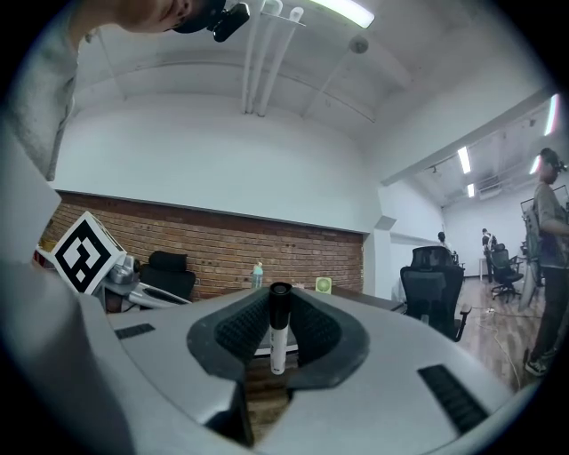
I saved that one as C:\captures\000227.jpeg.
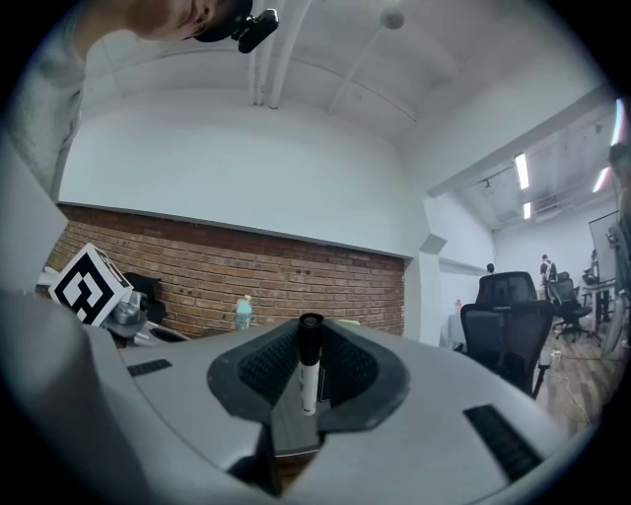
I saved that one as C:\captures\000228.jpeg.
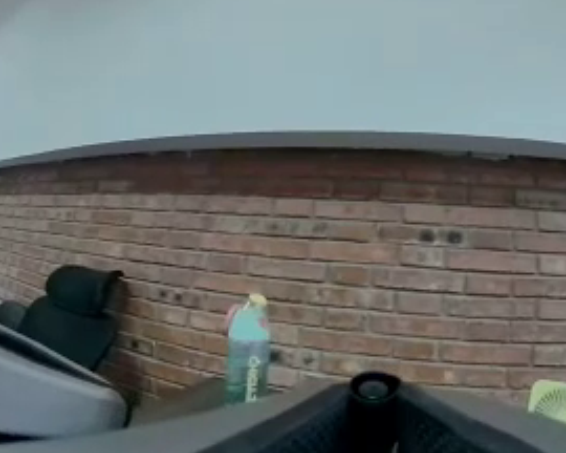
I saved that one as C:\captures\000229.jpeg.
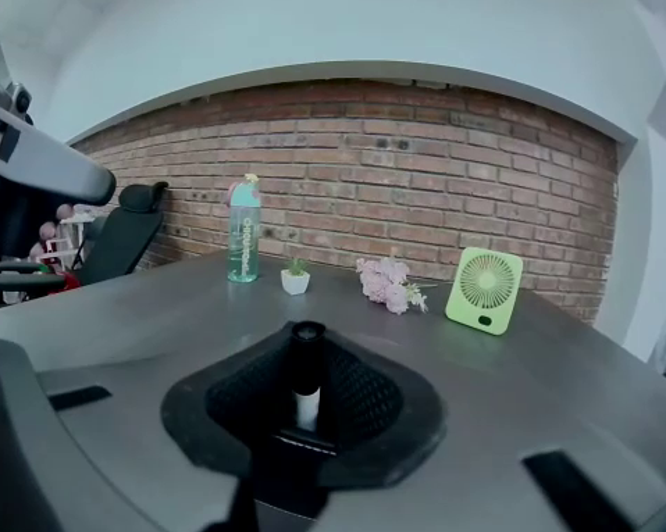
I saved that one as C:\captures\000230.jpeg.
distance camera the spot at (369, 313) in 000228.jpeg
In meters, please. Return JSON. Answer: {"result_m": 1.19}
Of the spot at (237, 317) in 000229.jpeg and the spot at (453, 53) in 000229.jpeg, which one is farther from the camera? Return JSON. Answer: {"result": "spot at (453, 53) in 000229.jpeg"}
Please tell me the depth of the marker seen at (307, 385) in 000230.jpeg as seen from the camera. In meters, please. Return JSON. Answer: {"result_m": 0.11}
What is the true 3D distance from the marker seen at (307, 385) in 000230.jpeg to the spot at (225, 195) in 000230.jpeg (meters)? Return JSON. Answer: {"result_m": 0.86}
